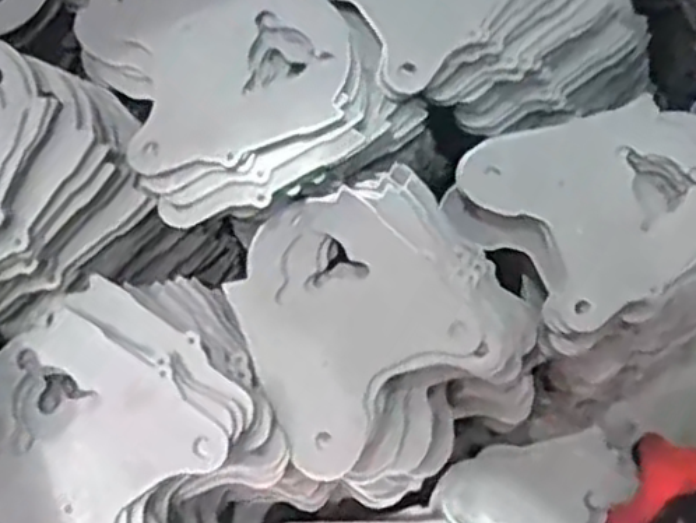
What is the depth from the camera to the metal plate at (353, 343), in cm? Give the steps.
Edge pixels: (265, 221), (360, 457)
Physical span across the line of sight ≈ 14.9 cm
Span in pixels = √((360 − 265)² + (457 − 221)²) = 254 px
Focal length ≈ 890 px
Distance from the camera = focal length × physical span / span in pixels = 890 × 14.9 / 254 = 52.2 cm
